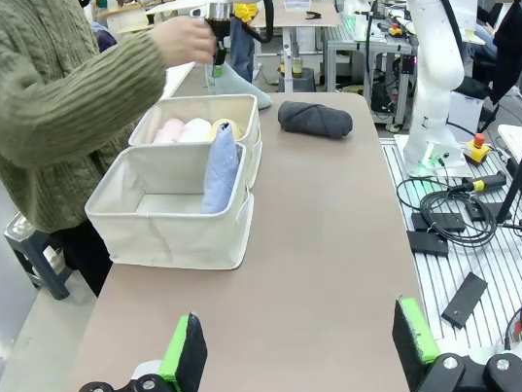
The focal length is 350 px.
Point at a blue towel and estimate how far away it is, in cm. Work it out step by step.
Position in the image: (222, 166)
Edge pixels: (207, 166), (236, 172)
Size in the image = √((236 − 207)² + (172 − 166)²) = 30 px
Physical size ≈ 5.5 cm
Depth = focal length × physical size ÷ size in the image = 350 × 5.5 ÷ 30 = 64.2 cm
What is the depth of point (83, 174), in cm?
73.5
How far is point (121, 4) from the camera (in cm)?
343.8
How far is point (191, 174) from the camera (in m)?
0.77
